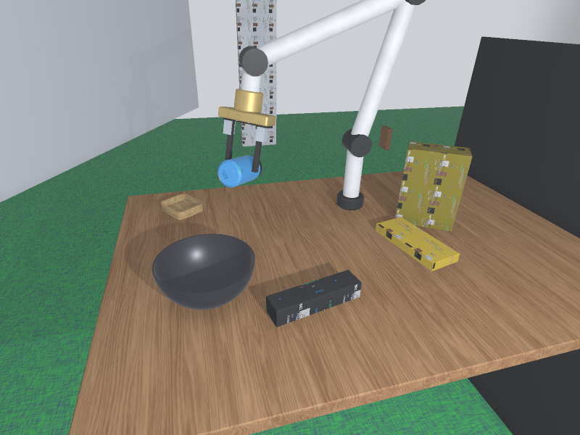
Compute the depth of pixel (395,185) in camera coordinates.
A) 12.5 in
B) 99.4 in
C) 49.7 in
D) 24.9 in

C

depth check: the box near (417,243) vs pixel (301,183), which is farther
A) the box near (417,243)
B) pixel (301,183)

B

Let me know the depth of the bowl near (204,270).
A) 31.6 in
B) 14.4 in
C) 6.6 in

A

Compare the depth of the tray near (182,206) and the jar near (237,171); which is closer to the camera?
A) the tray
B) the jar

B

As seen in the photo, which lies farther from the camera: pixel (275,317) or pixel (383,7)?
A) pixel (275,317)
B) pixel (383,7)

B

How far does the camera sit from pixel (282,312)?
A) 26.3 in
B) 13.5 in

A

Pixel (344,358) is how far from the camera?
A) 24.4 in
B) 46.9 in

A

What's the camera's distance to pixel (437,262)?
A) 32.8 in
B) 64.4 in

A

